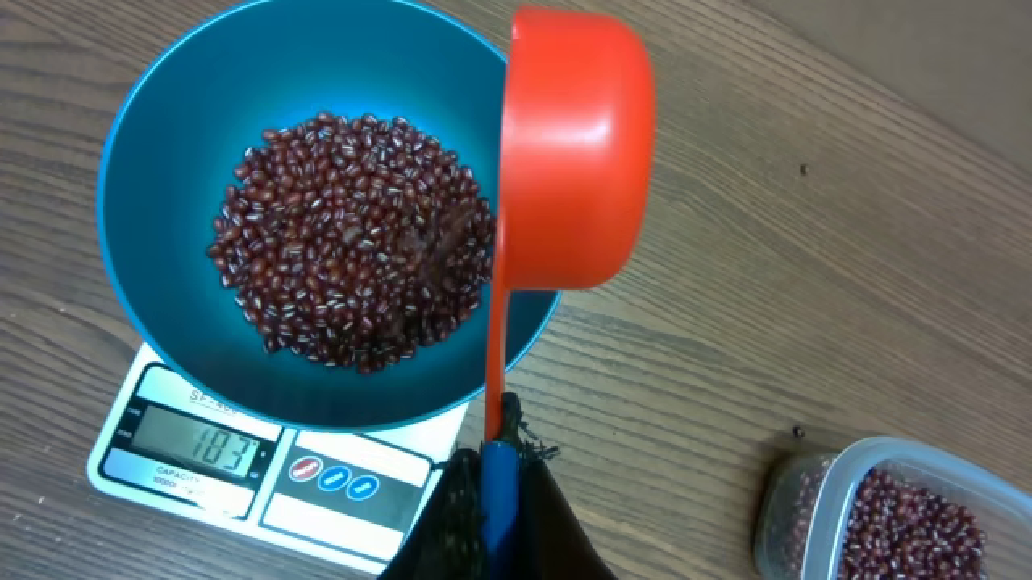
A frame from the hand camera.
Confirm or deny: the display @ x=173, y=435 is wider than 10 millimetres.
yep
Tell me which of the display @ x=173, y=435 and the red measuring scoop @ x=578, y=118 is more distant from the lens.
the display
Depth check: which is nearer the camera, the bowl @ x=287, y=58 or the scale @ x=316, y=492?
the bowl
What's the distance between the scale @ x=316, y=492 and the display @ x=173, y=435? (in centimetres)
7.0 centimetres
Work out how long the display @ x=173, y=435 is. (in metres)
0.051 metres
